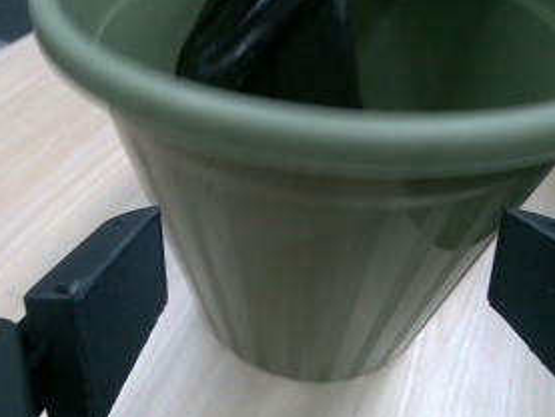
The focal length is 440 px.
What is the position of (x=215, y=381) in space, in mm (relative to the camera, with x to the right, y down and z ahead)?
(-36, 100, 252)

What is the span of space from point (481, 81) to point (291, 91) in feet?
0.378

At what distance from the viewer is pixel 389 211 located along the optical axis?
0.125 m

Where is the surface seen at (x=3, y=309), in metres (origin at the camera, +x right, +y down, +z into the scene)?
(-0.174, 0.064, 0.281)

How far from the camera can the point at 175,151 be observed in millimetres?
127

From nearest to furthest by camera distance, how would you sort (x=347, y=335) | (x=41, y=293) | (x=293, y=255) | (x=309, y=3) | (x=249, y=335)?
(x=41, y=293), (x=293, y=255), (x=309, y=3), (x=347, y=335), (x=249, y=335)

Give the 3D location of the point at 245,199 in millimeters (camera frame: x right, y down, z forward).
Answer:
(-10, -3, 132)

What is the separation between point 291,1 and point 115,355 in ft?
0.483

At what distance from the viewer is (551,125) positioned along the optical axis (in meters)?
0.102

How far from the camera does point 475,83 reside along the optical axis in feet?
0.767

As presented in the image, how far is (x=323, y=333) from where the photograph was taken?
0.194m

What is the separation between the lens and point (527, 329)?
8.3cm

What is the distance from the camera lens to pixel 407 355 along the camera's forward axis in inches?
10.29

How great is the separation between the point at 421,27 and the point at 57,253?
0.929 ft

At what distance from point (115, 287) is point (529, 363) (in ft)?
0.875

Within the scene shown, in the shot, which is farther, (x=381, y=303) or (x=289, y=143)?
(x=381, y=303)

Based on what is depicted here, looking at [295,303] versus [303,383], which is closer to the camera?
[295,303]

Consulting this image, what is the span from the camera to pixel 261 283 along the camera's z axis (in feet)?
0.563

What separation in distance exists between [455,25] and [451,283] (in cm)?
14.6

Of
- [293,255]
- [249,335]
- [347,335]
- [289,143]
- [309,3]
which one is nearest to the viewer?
[289,143]

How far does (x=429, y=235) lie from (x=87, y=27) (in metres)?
0.151

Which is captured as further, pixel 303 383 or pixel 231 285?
pixel 303 383

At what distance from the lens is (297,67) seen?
0.595 feet
